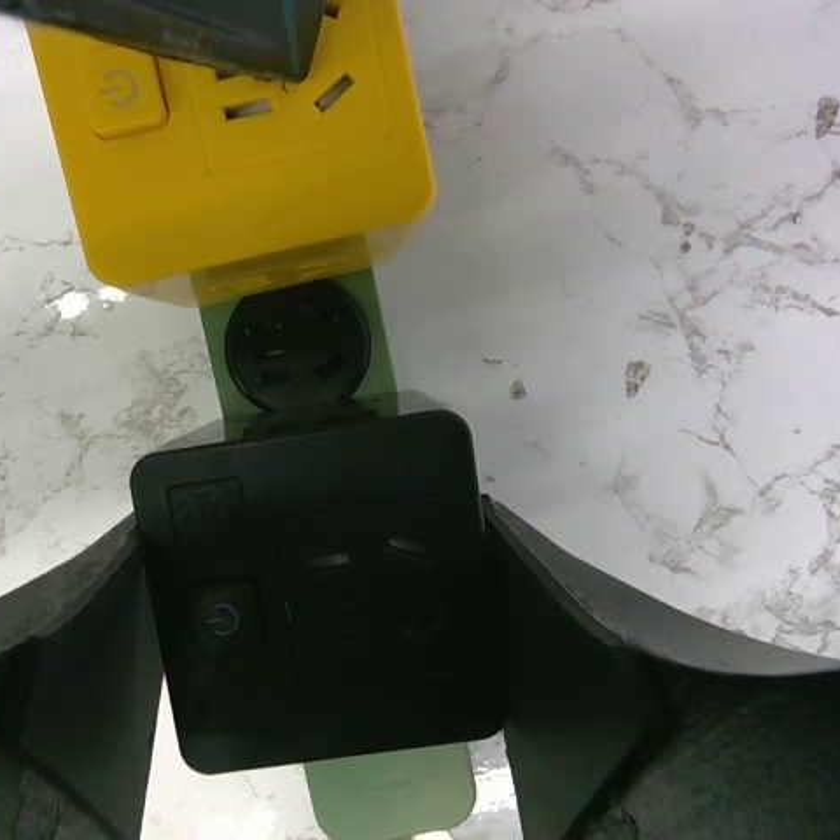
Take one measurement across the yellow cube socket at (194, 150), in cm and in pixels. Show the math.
Real span ~ 5.8 cm
Edge pixels: (66, 175), (418, 107)
Apparent span = sqrt((418 - 66)**2 + (175 - 107)**2) = 359 px
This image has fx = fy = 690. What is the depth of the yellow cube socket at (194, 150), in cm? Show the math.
Depth = focal length * real span / apparent span = 690 * 5.8 / 359 = 11.1 cm
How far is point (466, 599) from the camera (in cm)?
11.7
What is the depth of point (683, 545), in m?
0.201
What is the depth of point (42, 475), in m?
0.215
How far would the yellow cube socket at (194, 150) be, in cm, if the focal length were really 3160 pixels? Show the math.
Depth = focal length * real span / apparent span = 3160 * 5.8 / 359 = 51.1 cm
